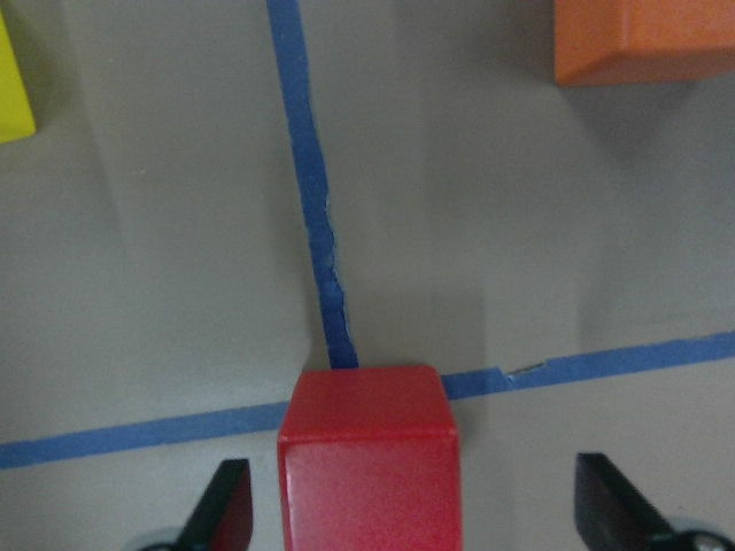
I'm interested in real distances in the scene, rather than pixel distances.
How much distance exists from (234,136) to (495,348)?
11.4cm

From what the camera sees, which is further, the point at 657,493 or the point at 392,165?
the point at 657,493

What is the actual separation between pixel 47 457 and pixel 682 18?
24.1cm

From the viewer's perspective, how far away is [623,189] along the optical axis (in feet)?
0.582

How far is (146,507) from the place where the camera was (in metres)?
0.200

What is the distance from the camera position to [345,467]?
0.143 m

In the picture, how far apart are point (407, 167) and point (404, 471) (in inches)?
3.72

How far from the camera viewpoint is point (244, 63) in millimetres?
171

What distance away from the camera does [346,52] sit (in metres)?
0.170

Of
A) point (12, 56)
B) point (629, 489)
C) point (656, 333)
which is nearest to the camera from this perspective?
point (629, 489)

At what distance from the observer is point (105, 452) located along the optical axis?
0.643 ft

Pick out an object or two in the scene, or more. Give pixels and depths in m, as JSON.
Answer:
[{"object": "red block", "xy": [368, 458], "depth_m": 0.143}]

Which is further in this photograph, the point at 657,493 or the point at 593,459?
the point at 657,493

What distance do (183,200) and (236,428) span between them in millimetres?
83

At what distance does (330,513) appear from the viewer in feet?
0.477

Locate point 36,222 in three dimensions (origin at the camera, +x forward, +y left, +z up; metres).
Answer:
(0.180, 0.113, 0.018)

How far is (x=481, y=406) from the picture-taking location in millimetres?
192

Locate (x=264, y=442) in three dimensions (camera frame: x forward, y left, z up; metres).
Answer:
(0.195, 0.038, -0.061)
